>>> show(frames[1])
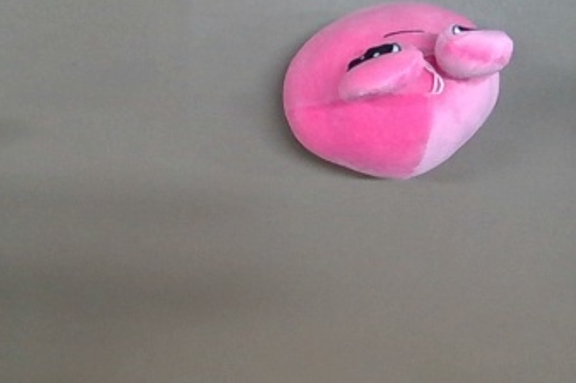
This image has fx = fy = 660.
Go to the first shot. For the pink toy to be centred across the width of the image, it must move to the left.
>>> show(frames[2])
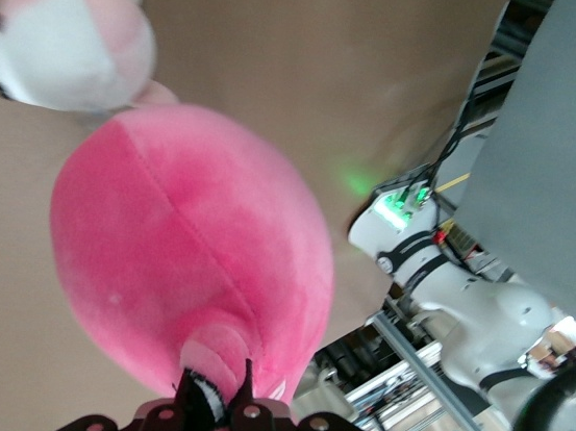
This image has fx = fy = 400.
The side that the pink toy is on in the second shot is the left.
